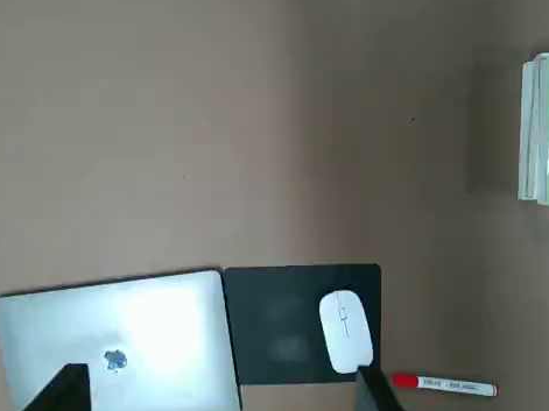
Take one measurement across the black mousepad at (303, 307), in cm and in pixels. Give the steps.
Actual span ≈ 15.9 cm
Edges: (302, 267), (305, 382)
Span in pixels = sqrt((305 - 302)^2 + (382 - 267)^2) = 115 px
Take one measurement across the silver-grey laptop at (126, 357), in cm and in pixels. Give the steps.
Actual span ≈ 30.2 cm
Edges: (6, 373), (229, 345)
Span in pixels = sqrt((229 - 6)^2 + (373 - 345)^2) = 225 px
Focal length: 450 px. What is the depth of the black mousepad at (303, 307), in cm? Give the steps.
Distance = focal length * actual span / span in pixels = 450 * 15.9 / 115 = 62.2 cm
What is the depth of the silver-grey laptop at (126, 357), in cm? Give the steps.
Distance = focal length * actual span / span in pixels = 450 * 30.2 / 225 = 60.4 cm
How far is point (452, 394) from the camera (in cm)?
61.6
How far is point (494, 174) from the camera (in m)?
0.58
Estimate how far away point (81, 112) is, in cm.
57.1
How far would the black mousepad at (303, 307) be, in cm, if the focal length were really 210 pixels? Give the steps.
Distance = focal length * actual span / span in pixels = 210 * 15.9 / 115 = 29.0 cm
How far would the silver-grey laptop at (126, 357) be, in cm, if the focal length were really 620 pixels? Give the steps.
Distance = focal length * actual span / span in pixels = 620 * 30.2 / 225 = 83.2 cm
